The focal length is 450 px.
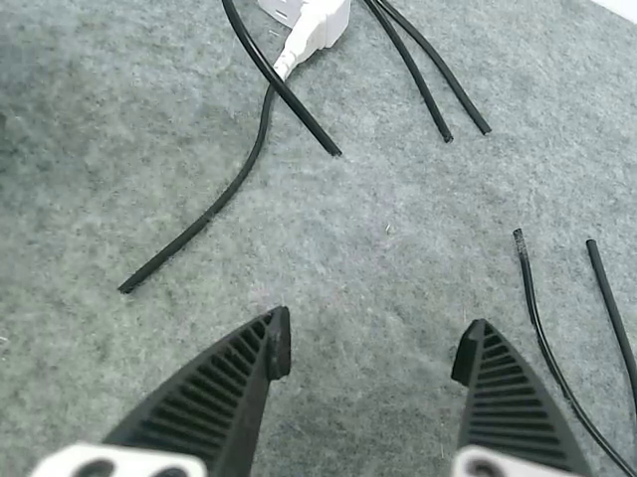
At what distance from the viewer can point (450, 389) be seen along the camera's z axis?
0.580 feet

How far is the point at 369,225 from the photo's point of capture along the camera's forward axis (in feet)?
0.647

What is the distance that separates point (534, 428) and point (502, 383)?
15mm

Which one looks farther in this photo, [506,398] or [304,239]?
[304,239]

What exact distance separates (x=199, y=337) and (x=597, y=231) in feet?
0.665

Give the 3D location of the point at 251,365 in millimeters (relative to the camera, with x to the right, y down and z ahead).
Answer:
(-18, 30, 107)

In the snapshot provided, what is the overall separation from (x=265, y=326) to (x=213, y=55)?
0.148 metres

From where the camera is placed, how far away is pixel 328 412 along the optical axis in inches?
6.35

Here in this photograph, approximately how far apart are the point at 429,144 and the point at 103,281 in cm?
15.9

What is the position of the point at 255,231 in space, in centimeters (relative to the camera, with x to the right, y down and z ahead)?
(-2.9, -0.3, 18.2)

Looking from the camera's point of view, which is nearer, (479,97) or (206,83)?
(206,83)

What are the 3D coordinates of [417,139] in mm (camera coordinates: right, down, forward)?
(45, -50, 225)

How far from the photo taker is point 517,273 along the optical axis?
0.208m

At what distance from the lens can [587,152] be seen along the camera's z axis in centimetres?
25.7

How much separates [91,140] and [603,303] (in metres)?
0.238

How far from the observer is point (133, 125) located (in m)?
0.186

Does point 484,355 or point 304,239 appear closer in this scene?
point 484,355

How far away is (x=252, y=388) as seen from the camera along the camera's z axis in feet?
0.329

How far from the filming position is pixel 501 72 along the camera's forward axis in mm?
266

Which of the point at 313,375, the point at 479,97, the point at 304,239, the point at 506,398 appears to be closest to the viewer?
the point at 506,398

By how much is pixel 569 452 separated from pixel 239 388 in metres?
0.065

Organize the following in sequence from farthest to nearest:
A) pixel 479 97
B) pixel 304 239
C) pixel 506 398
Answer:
1. pixel 479 97
2. pixel 304 239
3. pixel 506 398

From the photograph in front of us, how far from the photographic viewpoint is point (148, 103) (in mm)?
192
